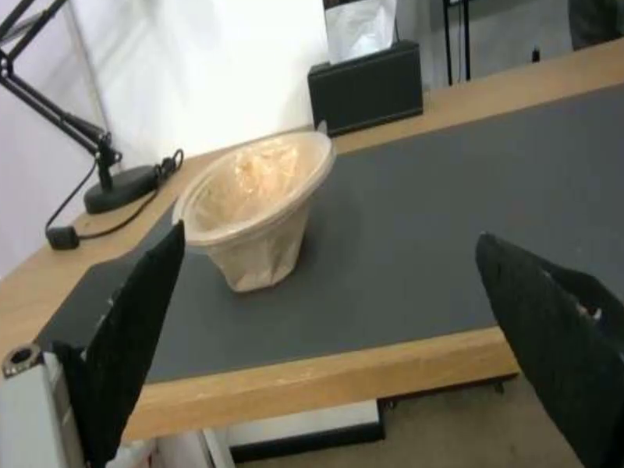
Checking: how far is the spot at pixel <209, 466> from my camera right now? 118.4 cm.
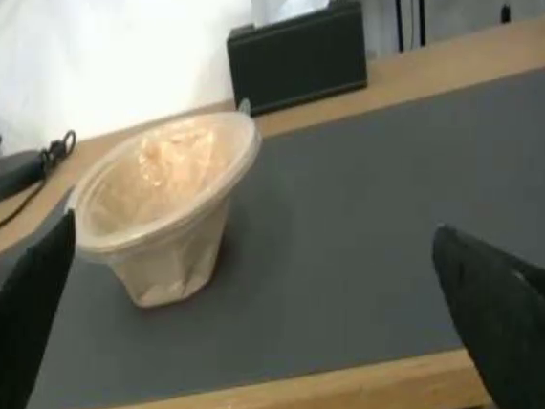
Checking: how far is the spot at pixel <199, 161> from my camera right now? 43.4 cm.
